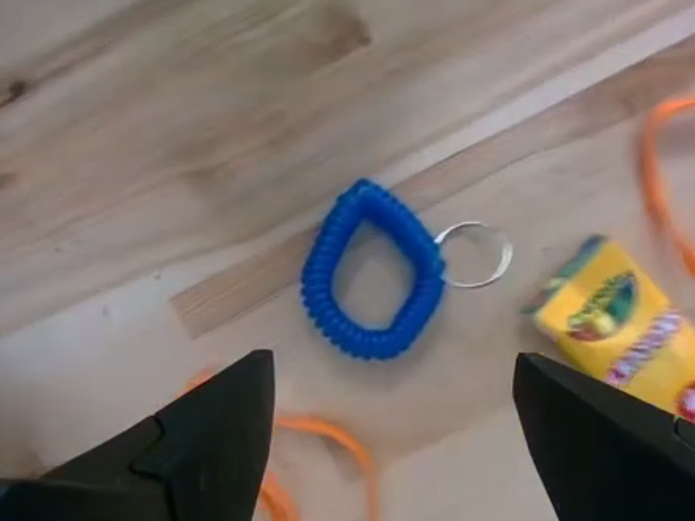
If you covered the left half of this photo with your hand, would most of the yellow crayon pack still be visible?
yes

Scanning the image from left to right, would you reach the yellow crayon pack before or after the gripper?
after

